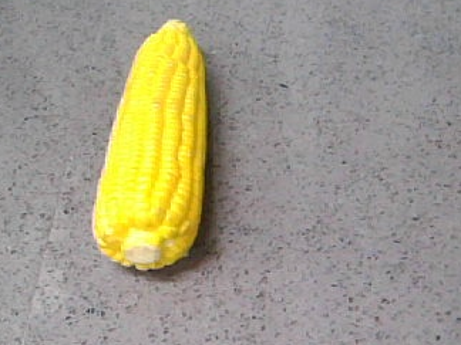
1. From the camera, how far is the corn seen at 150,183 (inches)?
12.5
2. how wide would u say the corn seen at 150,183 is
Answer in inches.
1.9
